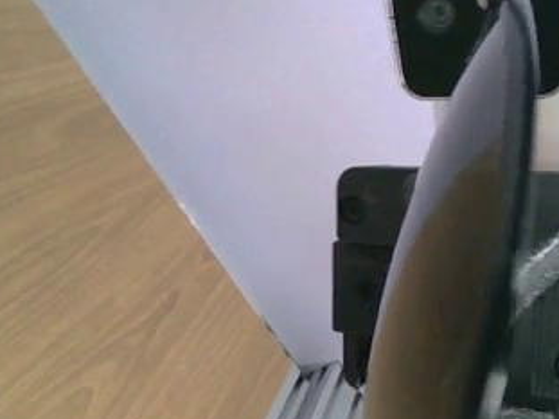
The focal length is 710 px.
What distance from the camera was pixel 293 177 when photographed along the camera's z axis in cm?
65.7

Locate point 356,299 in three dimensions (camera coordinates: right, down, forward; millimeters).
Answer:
(22, 25, 197)

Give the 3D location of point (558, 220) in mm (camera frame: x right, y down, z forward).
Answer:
(56, 2, 136)

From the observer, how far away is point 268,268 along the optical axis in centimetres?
69.3

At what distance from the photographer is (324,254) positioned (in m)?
0.674

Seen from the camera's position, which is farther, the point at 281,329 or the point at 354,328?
the point at 281,329

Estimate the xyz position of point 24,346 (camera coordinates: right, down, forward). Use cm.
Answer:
(-14.4, 7.9, 41.8)

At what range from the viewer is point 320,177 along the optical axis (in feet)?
2.133

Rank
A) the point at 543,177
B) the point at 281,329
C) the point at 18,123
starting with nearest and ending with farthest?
the point at 543,177, the point at 18,123, the point at 281,329

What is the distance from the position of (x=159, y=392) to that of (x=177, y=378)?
24 millimetres

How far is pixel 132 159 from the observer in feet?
1.976

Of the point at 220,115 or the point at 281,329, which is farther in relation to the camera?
the point at 281,329

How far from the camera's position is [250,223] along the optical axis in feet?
2.239

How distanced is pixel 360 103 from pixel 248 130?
10.4 centimetres

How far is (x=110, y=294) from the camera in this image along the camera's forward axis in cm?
49.9

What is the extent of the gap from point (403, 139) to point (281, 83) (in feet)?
0.381

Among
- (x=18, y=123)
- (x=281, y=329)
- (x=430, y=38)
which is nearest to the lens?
(x=430, y=38)

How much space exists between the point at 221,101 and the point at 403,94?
0.530ft

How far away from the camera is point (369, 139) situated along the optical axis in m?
0.627

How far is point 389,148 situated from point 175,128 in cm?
19.6

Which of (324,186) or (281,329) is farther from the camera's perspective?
(281,329)

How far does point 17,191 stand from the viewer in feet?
1.568

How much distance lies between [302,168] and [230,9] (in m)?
0.145
